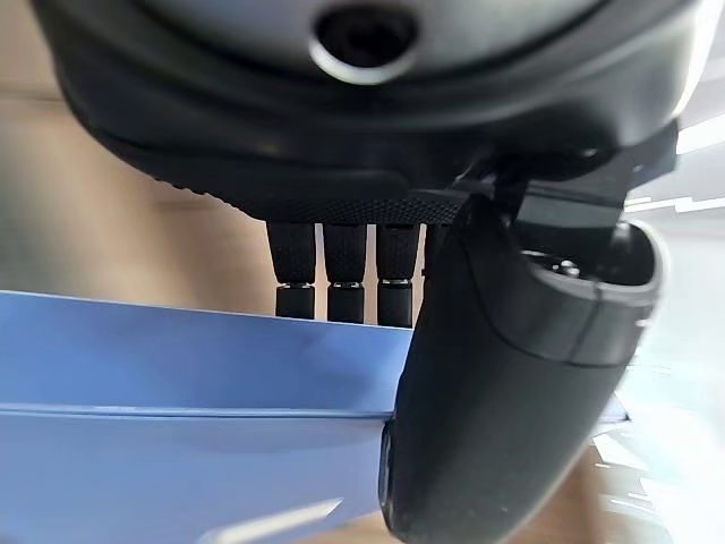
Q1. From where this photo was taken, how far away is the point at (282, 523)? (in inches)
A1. 5 in

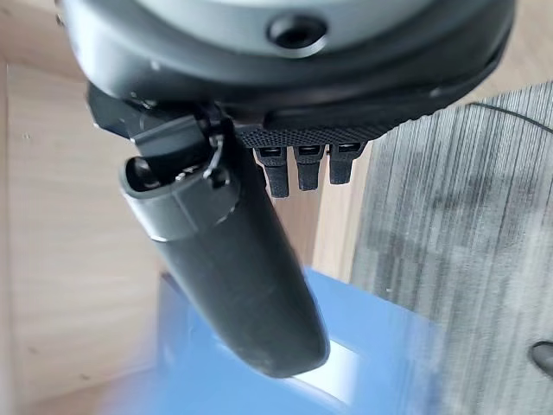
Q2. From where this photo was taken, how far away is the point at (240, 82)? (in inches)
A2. 2 in

